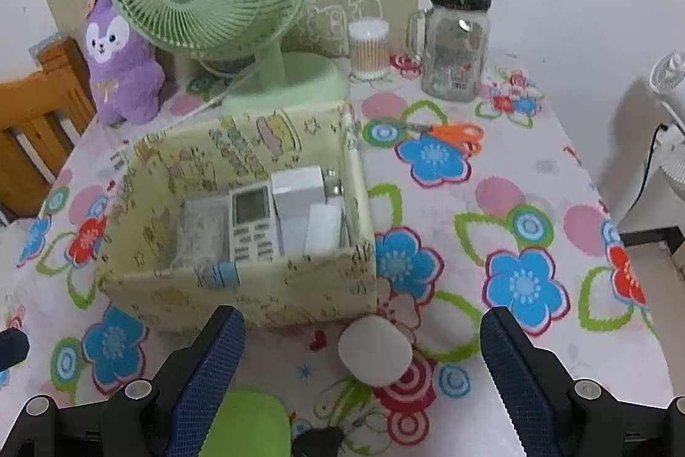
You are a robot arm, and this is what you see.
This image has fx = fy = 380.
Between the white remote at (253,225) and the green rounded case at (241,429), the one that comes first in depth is the green rounded case.
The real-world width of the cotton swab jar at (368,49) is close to 2.1 inches.
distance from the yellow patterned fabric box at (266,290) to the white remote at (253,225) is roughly 3.9 inches
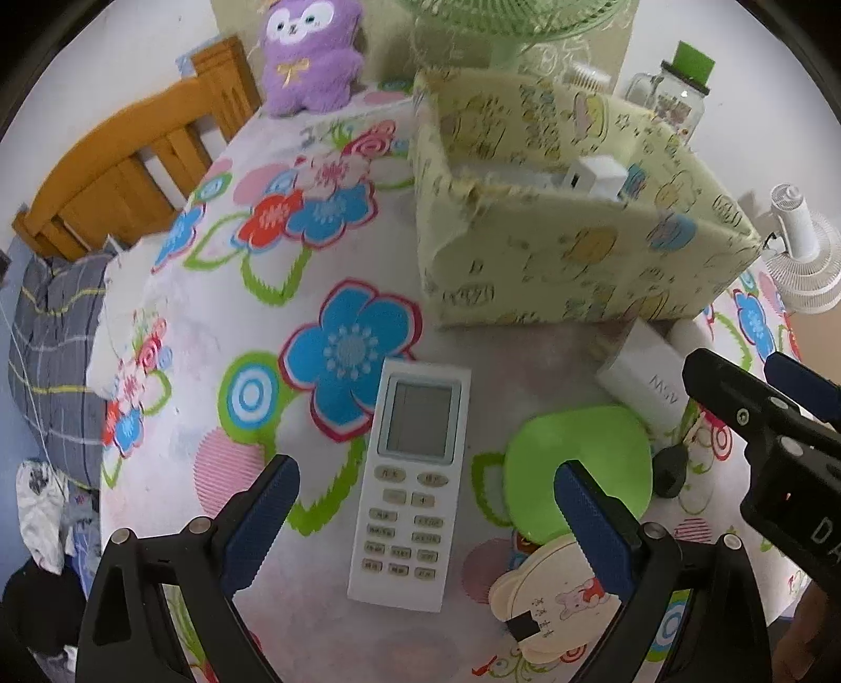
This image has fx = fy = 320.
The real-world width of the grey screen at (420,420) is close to 1.0 inches.
